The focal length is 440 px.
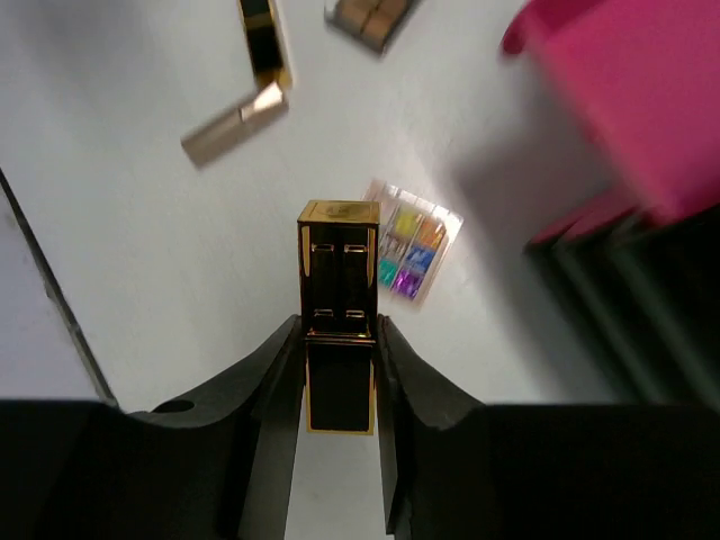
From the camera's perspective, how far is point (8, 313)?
1.107 feet

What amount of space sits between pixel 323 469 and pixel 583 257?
236 millimetres

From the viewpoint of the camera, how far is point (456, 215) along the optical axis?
31.1 cm

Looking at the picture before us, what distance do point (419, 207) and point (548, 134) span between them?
4.06 inches

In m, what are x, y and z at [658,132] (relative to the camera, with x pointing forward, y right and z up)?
(0.176, 0.121, 0.058)

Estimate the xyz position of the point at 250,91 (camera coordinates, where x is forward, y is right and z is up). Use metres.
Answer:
(0.320, -0.080, 0.135)

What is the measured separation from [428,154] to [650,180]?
0.584 feet

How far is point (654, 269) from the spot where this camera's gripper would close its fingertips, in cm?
11.2

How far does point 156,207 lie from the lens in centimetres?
32.9

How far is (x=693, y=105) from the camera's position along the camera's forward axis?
0.575 ft

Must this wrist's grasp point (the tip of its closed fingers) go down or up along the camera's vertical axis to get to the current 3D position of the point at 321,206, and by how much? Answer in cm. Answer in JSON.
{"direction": "up", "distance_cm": 3.8}

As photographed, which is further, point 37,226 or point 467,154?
point 37,226

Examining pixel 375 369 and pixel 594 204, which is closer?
pixel 375 369

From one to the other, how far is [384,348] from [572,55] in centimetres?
16.6

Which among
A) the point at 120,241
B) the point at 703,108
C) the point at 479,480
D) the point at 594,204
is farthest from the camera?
the point at 120,241

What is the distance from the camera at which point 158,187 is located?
0.329m

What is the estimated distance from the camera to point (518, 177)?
12.14 inches

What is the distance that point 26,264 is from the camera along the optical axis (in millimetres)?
335

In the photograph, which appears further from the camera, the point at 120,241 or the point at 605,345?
the point at 120,241

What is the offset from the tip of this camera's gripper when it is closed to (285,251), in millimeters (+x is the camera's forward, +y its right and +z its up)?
(173, -49, 35)

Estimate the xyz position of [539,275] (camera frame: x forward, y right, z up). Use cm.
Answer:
(28.1, 11.5, 0.1)

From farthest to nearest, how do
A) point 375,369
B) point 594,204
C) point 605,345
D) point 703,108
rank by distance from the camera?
point 594,204
point 605,345
point 703,108
point 375,369

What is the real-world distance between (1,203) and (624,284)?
422mm

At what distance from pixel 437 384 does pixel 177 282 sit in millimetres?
287

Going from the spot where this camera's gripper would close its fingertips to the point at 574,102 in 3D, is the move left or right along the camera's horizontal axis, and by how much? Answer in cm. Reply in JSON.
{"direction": "right", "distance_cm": 8.5}

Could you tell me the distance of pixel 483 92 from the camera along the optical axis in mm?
308

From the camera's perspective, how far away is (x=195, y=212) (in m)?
0.327
